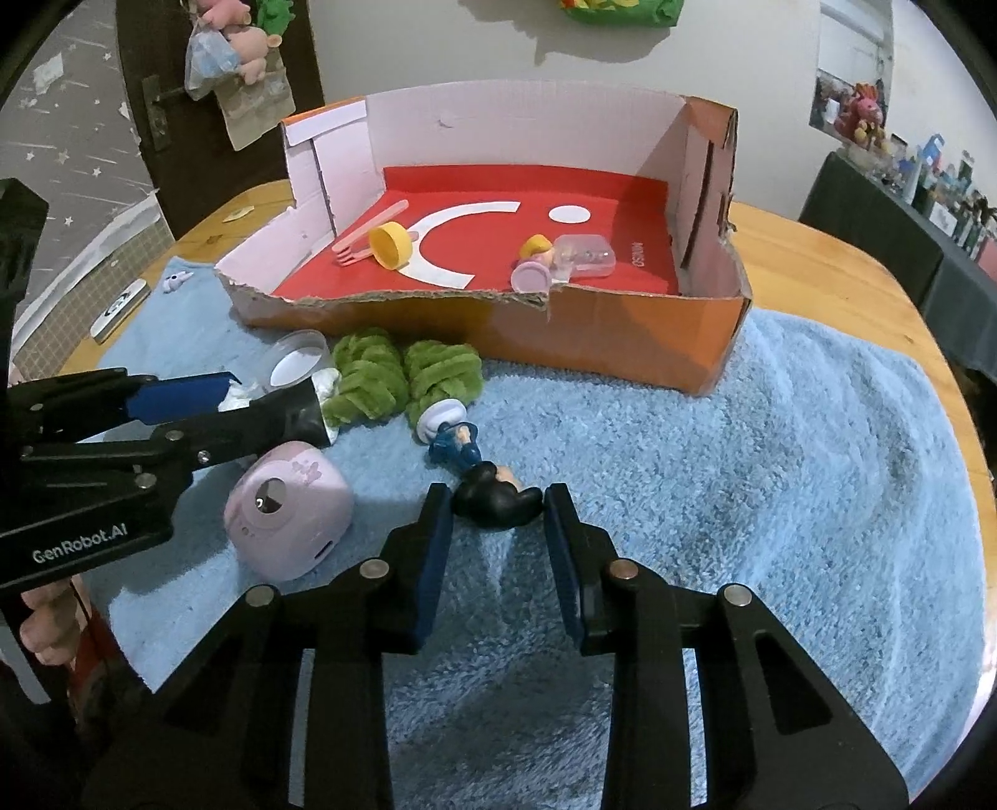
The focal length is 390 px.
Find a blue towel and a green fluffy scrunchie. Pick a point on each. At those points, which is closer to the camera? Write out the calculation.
Blue towel: pixel (815, 482), depth ≈ 11.8 cm
Green fluffy scrunchie: pixel (441, 372), depth ≈ 14.4 cm
Compare the depths: 11.8 < 14.4
Answer: blue towel
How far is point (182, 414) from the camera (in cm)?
13.0
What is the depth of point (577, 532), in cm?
9.0
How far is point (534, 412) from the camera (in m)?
0.158
